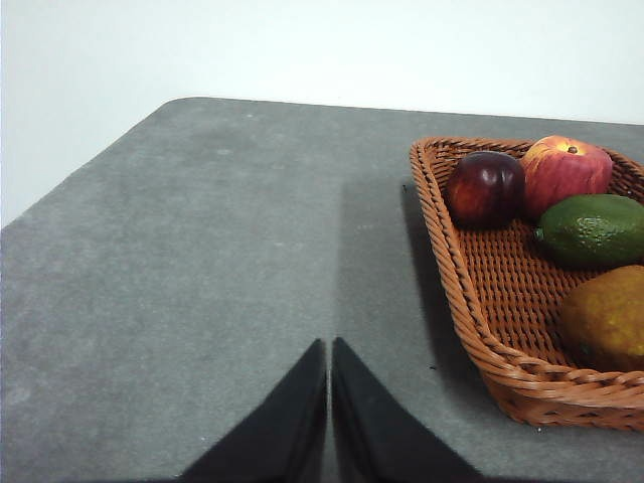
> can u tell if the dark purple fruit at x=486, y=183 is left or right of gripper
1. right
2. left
1. right
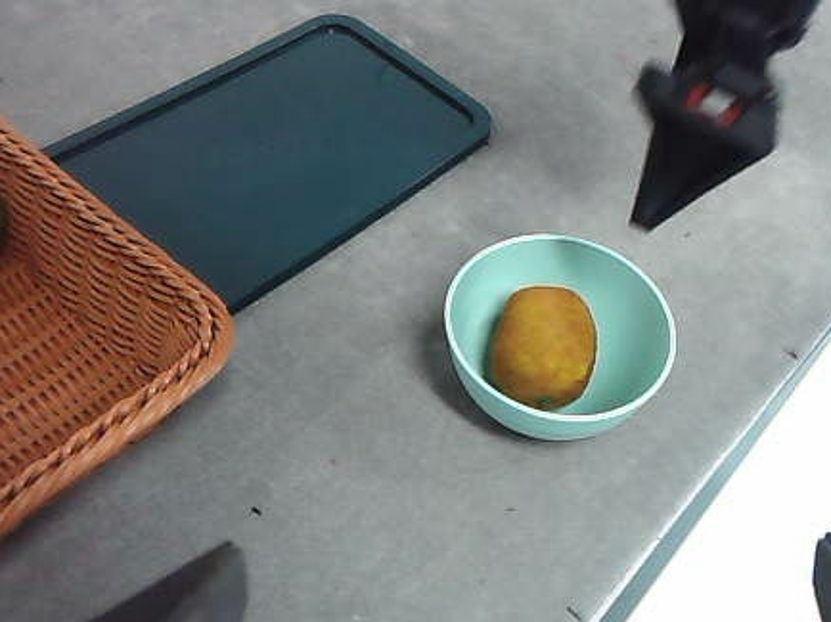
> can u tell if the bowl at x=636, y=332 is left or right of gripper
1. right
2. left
1. right
